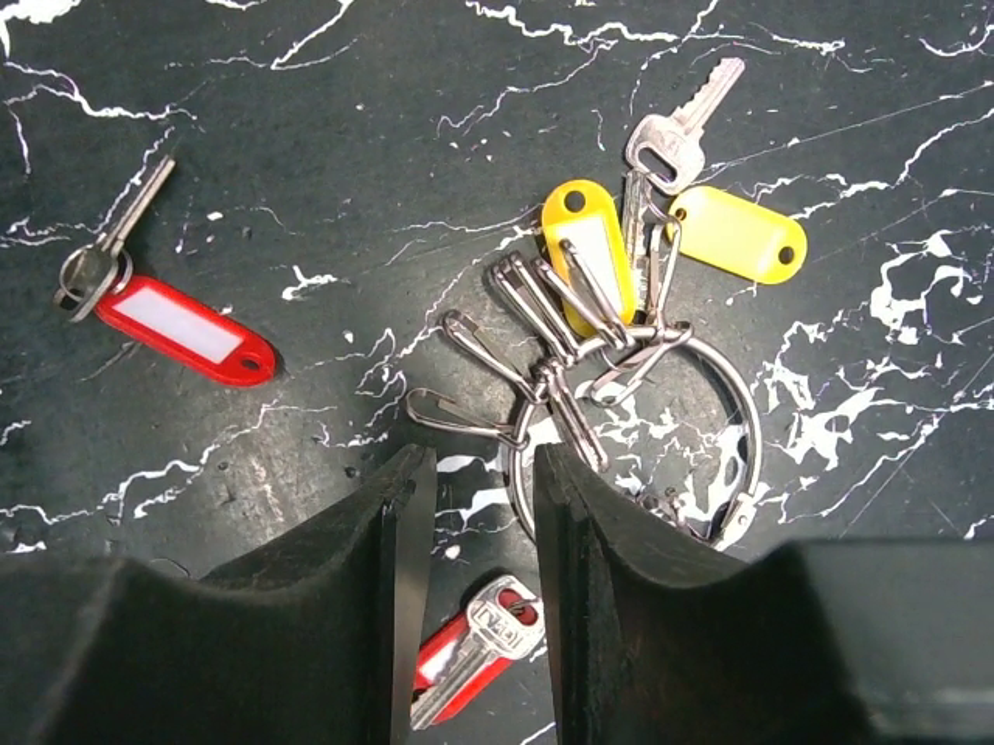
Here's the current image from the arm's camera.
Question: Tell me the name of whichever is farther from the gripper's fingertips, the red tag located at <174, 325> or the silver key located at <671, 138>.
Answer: The silver key.

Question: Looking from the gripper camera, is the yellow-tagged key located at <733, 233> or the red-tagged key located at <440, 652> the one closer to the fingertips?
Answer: The red-tagged key.

